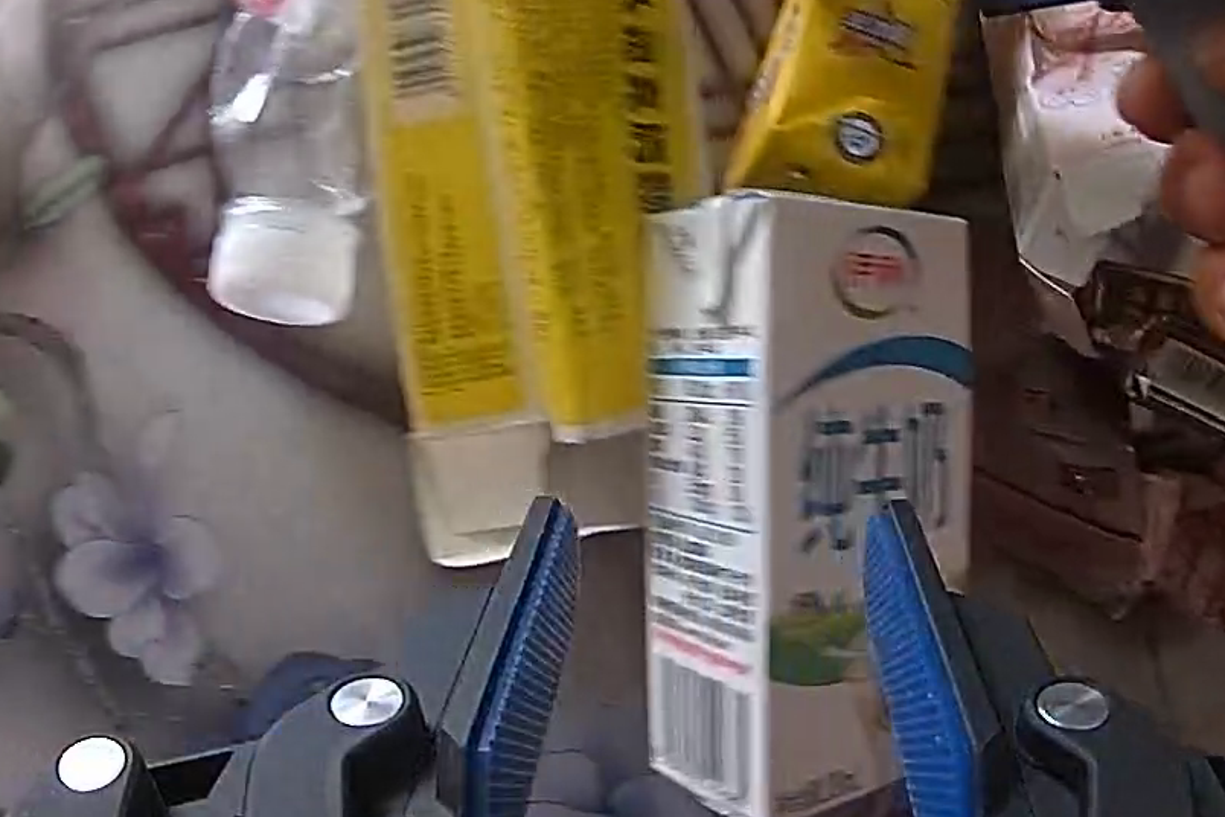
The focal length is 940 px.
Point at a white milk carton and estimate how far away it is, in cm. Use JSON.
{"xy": [814, 493], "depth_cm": 15.1}
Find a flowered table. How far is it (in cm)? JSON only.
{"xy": [37, 493], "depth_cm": 17.3}
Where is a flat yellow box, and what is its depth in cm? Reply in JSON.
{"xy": [509, 157], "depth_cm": 16.8}
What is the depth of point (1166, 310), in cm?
18.1
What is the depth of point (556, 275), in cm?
16.6
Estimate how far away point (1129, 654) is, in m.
0.221
